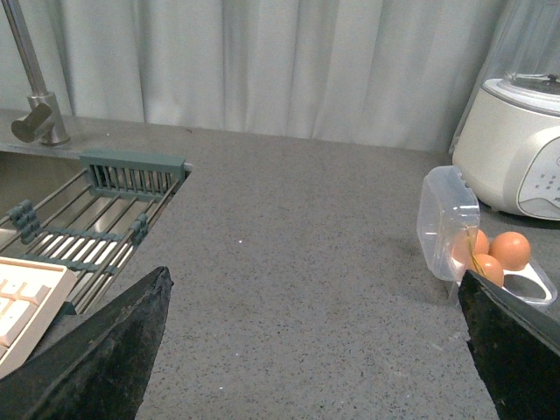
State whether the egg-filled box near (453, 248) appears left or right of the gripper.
Right.
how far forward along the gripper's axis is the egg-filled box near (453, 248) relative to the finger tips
About 185 millimetres.
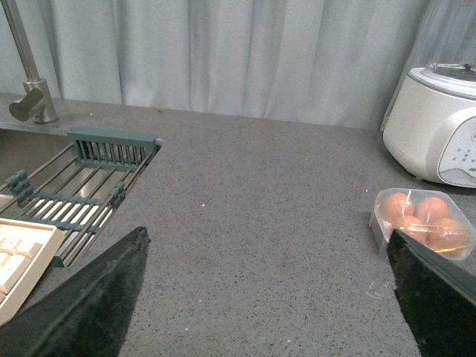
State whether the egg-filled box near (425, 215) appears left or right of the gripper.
Right.
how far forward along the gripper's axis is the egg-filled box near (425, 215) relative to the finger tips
About 230 millimetres.
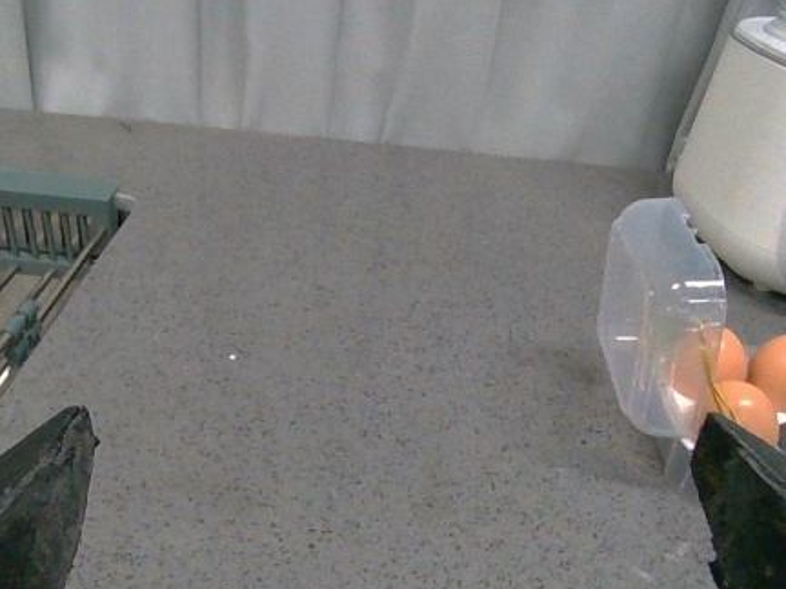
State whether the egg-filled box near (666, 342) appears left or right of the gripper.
Right.
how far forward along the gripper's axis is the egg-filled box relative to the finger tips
About 192 millimetres.
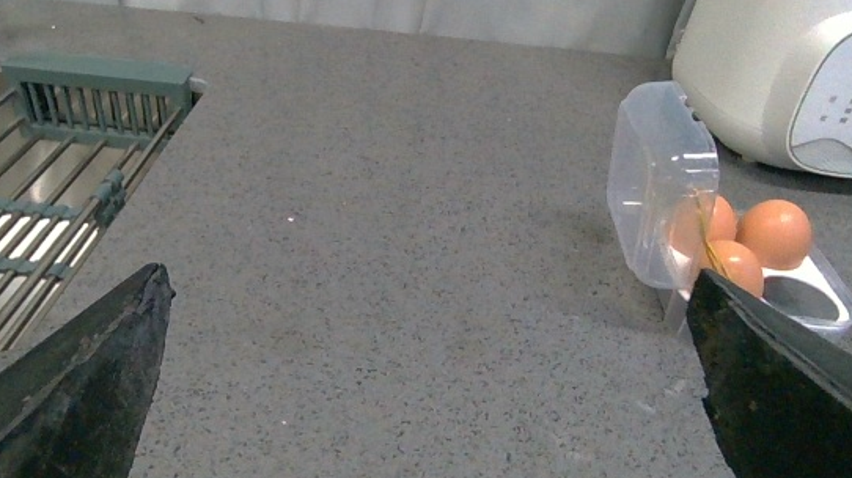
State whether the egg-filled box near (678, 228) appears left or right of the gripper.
Right.
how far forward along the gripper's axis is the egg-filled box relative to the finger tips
About 192 millimetres.
